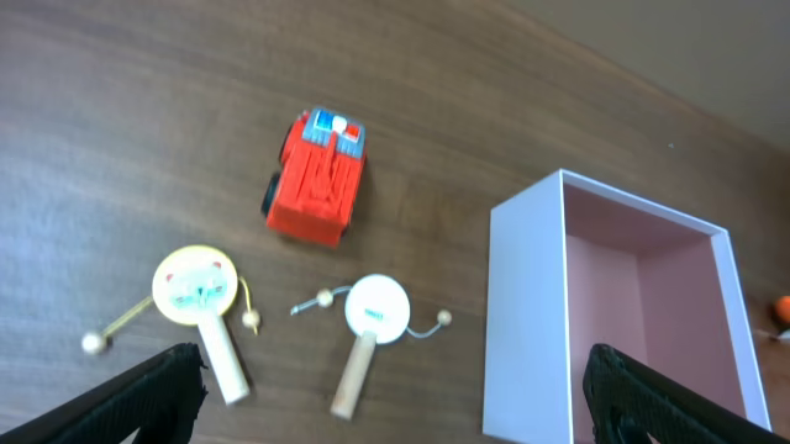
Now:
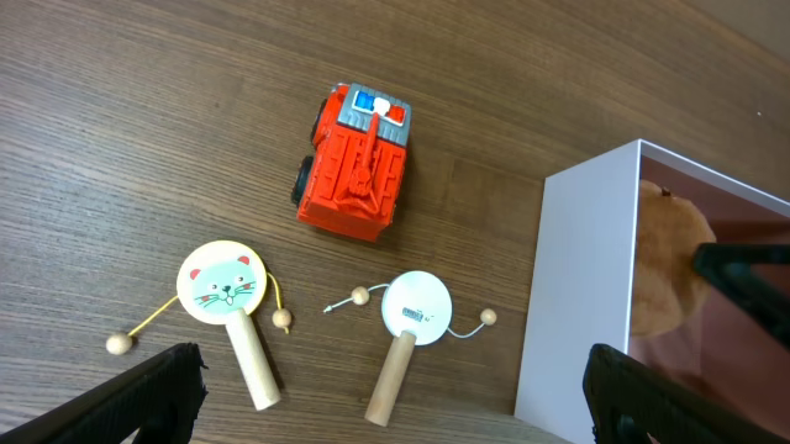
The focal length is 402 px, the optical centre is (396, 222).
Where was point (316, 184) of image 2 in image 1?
[283, 190]
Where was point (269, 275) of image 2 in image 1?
[240, 279]
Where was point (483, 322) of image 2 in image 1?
[439, 322]
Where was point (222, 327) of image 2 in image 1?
[195, 327]
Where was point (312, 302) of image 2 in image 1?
[280, 304]
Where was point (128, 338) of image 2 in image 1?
[103, 339]
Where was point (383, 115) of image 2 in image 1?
[341, 132]
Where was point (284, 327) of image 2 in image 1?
[253, 327]
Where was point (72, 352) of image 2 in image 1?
[46, 352]
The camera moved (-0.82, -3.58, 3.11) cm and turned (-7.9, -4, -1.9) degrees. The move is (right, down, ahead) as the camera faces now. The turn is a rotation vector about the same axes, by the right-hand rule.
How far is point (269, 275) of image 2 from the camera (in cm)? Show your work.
In image 1: (240, 279)
Lens distortion: small
Corrected for the turn = (240, 279) rotated by (7.9, 4, 1.9) degrees = (272, 218)
Shift in y = 218 − 275 = -57 px
Pixels from centre = 218 − 222 = -4 px
Depth = (focal length × move down − pixels from centre × move ahead) ÷ shift = (402 × (-3.58) − (-4) × 3.11) ÷ (-57) = (-1439.16 − (-12.44)) ÷ (-57) = -1426.72 ÷ (-57) = 25.0 cm
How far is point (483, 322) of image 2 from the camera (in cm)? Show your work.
In image 1: (439, 322)
Lens distortion: small
Corrected for the turn = (439, 322) rotated by (7.9, 4, 1.9) degrees = (464, 267)
Shift in y = 267 − 322 = -55 px
Pixels from centre = 267 − 222 = 45 px
Depth = (focal length × move down − pixels from centre × move ahead) ÷ shift = (402 × (-3.58) − 45 × 3.11) ÷ (-55) = (-1439.16 − 139.95) ÷ (-55) = -1579.11 ÷ (-55) = 28.7 cm
